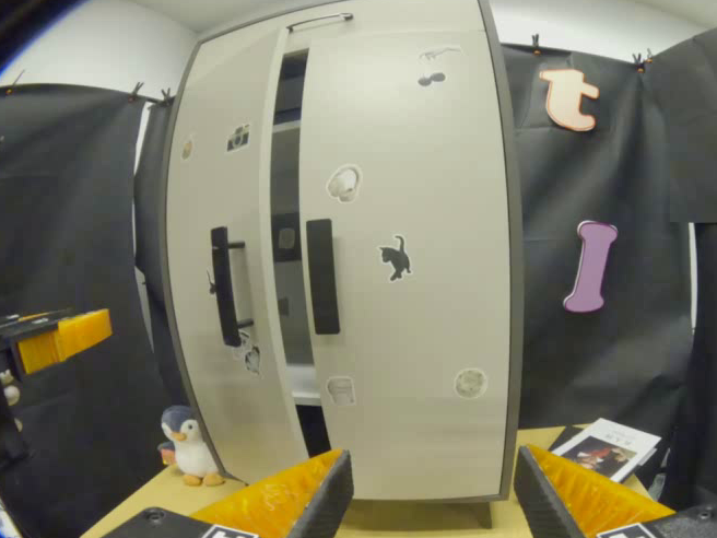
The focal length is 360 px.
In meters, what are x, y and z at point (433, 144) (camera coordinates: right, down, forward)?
(0.081, -0.169, 0.386)

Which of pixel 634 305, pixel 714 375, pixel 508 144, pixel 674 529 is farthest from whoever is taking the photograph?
pixel 634 305

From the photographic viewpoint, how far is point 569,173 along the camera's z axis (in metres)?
0.81

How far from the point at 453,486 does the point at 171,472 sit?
69.9cm

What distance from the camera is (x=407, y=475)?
16.32 inches

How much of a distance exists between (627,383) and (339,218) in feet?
3.29

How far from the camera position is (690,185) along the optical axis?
589mm

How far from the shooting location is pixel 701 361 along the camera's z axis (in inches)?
22.36

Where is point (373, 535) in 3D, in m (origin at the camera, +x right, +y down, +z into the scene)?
(-0.003, 0.542, 0.464)

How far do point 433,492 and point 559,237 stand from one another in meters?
0.77

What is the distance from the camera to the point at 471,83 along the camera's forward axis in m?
0.38

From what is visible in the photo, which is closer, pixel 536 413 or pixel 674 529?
pixel 674 529

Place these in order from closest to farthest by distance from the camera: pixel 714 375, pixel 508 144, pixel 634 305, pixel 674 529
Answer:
pixel 674 529 → pixel 508 144 → pixel 714 375 → pixel 634 305

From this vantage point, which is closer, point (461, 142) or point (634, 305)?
point (461, 142)

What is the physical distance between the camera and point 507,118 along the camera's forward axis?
37.2 centimetres

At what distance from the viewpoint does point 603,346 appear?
803 mm

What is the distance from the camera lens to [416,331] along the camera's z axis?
0.40m

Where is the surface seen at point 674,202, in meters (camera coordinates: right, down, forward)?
(0.849, -0.260, 0.661)

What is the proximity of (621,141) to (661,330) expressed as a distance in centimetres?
66.1

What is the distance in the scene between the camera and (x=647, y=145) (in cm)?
71.8

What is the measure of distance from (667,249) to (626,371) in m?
0.44

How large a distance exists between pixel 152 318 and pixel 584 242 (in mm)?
1389

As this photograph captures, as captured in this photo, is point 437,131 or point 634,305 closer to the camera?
point 437,131
